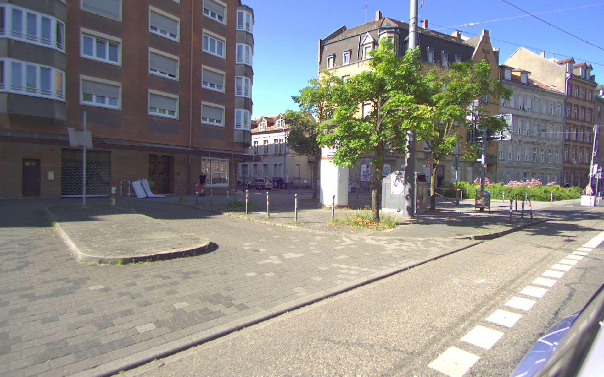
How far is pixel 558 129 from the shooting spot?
4679 centimetres

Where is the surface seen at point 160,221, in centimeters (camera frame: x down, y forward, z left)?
(114, 1009, 443)

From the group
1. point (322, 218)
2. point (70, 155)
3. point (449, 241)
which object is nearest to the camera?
point (449, 241)

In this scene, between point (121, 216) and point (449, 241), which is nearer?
point (449, 241)

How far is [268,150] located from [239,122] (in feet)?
67.3

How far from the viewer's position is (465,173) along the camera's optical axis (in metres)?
39.4

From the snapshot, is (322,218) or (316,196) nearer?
(322,218)

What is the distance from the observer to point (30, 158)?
57.0 feet

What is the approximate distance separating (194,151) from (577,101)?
191 ft

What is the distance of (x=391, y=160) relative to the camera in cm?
3520

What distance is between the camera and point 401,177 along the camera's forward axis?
13572mm

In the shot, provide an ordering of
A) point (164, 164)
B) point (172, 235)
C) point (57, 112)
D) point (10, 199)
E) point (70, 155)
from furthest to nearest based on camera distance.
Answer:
point (164, 164), point (70, 155), point (57, 112), point (10, 199), point (172, 235)

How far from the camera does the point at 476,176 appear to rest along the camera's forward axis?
131 feet

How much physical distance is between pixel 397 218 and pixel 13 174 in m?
19.7

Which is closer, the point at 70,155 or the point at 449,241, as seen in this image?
the point at 449,241

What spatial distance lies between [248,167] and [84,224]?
4185cm

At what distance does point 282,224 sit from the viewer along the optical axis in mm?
10035

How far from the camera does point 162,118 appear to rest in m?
21.8

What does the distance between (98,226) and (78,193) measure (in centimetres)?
1362

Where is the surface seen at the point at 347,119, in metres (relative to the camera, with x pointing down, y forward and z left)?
(-1.98, 9.83, -1.54)

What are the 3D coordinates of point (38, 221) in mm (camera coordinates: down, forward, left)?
(1078, 9492, 7882)

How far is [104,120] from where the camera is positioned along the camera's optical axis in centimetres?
1928

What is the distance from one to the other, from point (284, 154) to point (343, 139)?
34.7 meters
